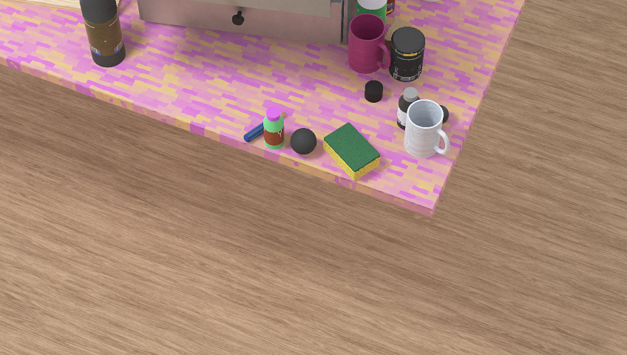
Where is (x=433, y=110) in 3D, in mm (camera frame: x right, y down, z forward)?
(254, -141, 2621)

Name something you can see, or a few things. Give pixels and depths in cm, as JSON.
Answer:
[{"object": "can", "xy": [407, 54], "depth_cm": 268.2}, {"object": "mug", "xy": [367, 44], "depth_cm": 269.4}]

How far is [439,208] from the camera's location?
3.409m

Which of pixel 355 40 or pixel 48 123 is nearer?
pixel 355 40

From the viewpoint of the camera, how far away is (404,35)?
2.700 m

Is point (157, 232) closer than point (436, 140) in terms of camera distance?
No

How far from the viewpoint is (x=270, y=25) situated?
2.793 metres

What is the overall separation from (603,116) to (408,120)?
1.192m

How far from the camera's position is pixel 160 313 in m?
3.229

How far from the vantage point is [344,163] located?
260.7 centimetres

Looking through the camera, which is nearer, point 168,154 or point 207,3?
point 207,3

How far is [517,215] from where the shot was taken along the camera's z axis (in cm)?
339.8

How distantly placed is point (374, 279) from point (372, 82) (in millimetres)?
736

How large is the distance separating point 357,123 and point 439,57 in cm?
26.4

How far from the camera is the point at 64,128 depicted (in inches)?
140.10

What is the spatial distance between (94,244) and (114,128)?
386 mm

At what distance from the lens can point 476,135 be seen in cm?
354.6

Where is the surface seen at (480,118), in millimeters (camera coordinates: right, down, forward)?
(483, -169, 3580)
